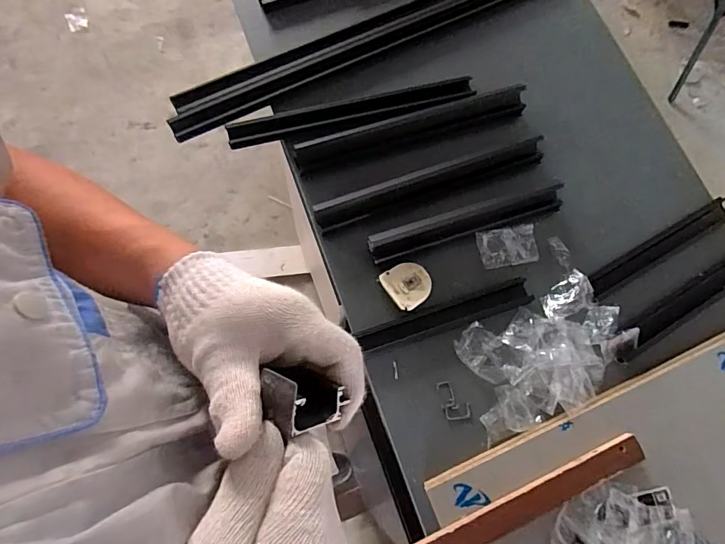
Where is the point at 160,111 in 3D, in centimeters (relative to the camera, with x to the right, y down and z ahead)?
(-75.5, -60.5, 169.5)

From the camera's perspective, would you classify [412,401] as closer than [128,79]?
Yes

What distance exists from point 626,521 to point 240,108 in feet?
2.702

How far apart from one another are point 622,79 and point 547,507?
0.721 meters

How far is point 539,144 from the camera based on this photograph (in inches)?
28.34

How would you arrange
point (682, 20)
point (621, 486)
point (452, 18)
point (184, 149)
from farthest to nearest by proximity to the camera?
point (682, 20) → point (184, 149) → point (452, 18) → point (621, 486)

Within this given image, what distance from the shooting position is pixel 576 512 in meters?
0.545

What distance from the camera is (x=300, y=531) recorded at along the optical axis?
21.6cm

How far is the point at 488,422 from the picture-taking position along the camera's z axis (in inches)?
23.91

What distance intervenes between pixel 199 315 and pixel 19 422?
9.9cm

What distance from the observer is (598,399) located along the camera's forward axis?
607 mm

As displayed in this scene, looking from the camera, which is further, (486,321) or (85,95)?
(85,95)

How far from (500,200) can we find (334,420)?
0.516 meters

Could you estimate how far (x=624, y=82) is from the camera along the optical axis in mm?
762

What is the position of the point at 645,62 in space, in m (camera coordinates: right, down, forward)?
(1.152, -0.850, 1.717)

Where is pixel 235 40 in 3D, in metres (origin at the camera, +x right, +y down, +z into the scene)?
(-0.499, -0.924, 1.777)

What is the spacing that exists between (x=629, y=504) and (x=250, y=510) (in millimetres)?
544

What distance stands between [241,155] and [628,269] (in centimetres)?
131.5

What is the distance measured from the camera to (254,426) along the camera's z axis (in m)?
0.235

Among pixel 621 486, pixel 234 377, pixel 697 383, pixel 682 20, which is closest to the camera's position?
pixel 234 377

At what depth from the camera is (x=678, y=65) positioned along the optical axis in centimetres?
172.3

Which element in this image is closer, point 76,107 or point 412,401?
point 412,401

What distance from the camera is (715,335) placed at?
0.647 meters
